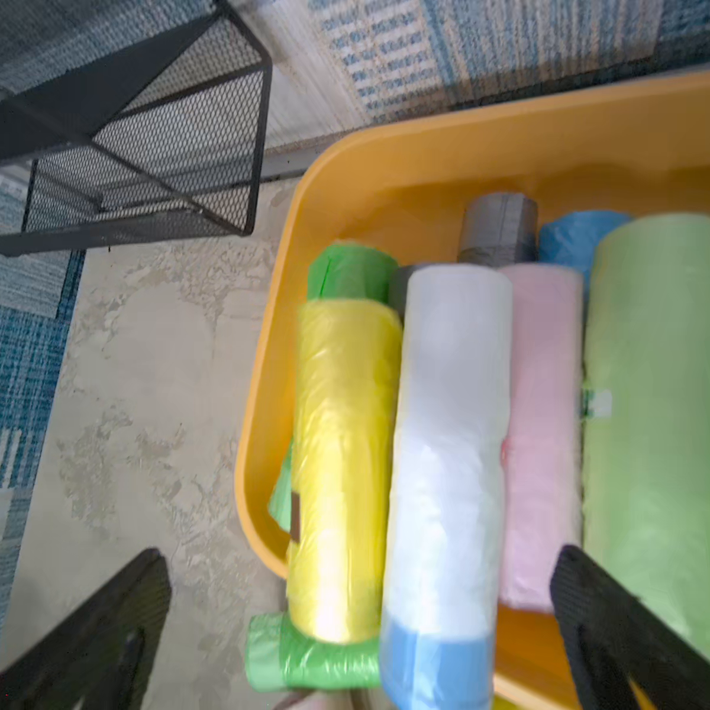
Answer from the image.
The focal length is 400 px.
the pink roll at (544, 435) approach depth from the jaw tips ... 67 millimetres
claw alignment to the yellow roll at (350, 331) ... 4 millimetres to the left, 19 millimetres up
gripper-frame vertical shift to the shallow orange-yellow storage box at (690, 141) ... 87 millimetres up
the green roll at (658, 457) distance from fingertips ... 111 millimetres
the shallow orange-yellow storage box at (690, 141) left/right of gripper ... Right
